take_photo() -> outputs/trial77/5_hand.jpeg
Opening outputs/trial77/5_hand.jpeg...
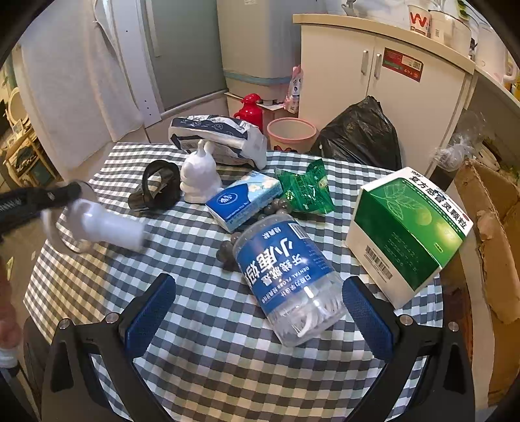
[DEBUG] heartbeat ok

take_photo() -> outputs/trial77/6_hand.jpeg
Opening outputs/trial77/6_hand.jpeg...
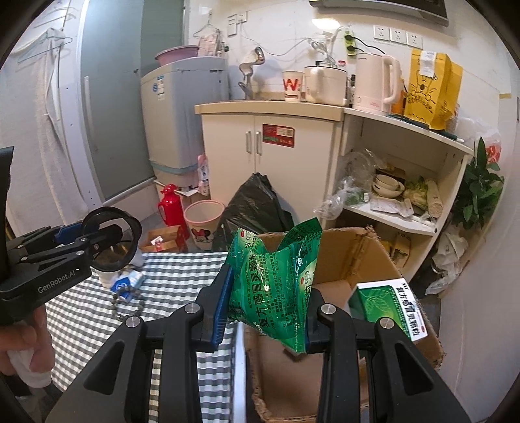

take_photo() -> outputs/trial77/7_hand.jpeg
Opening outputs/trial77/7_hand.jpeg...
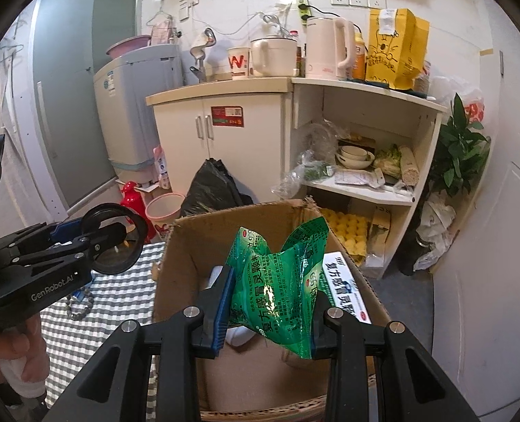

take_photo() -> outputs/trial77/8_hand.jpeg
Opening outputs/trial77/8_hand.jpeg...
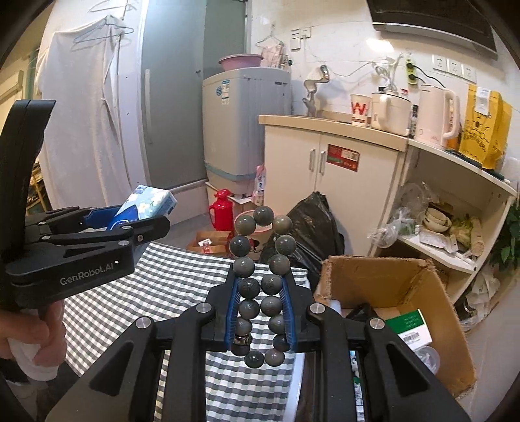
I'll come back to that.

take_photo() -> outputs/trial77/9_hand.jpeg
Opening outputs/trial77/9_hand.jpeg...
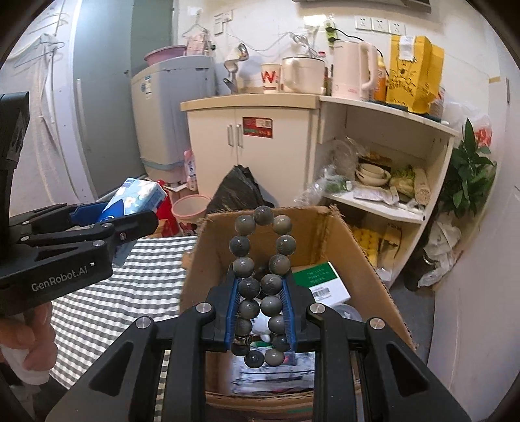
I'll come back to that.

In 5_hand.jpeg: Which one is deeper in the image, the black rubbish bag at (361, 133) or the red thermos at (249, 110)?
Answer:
red thermos
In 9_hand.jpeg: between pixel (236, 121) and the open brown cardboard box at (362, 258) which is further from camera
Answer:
pixel (236, 121)
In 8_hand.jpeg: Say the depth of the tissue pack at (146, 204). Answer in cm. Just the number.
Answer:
15.4
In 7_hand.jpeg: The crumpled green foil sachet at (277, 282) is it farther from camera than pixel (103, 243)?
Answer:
No
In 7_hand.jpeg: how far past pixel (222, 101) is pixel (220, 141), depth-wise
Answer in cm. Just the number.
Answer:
10.6
